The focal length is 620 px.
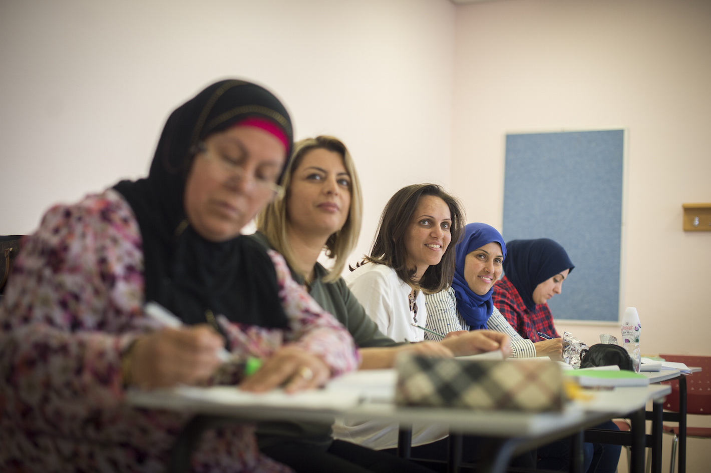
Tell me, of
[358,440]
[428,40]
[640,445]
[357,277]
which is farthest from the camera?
[428,40]

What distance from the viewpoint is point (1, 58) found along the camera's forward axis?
2100mm

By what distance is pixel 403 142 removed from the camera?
15.1ft

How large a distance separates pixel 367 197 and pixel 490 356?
2.78 metres

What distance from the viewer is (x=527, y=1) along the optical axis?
525 centimetres

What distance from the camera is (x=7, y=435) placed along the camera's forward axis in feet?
2.99

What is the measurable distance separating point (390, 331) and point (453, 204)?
77cm

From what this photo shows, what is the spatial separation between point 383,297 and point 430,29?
3.48m

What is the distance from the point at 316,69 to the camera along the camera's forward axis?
3.58 meters

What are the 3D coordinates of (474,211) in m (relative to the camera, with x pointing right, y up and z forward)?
(1.02, 0.21, 5.27)

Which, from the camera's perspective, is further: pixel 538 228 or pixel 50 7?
pixel 538 228

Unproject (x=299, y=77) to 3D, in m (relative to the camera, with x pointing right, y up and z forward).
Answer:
(-0.31, 0.89, 3.43)

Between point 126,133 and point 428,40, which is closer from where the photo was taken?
point 126,133

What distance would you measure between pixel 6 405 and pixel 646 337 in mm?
4616

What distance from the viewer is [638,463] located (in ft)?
4.76

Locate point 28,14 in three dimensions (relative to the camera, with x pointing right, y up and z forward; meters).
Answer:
(-1.14, 0.77, 2.15)

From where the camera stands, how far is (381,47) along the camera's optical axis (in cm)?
430

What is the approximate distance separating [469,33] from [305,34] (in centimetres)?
244

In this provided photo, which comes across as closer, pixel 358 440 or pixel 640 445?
pixel 640 445

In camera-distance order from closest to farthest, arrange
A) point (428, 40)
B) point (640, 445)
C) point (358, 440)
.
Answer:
point (640, 445) < point (358, 440) < point (428, 40)

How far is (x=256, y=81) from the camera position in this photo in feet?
10.1

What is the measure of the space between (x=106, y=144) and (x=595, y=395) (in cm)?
205

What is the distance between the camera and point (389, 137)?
14.4 feet
